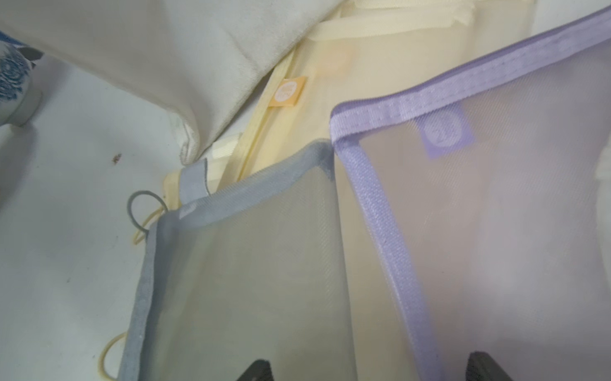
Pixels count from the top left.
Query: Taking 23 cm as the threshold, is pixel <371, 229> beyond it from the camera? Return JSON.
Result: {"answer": false}
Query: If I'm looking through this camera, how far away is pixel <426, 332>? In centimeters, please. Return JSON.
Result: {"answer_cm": 9.6}
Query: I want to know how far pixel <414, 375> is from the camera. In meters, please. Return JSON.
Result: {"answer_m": 0.094}
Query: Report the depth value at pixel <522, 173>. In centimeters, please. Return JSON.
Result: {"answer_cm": 9.7}
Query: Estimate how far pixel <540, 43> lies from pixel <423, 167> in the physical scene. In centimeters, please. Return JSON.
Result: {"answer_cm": 6.6}
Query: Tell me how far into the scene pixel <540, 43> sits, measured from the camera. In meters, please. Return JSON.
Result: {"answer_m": 0.105}
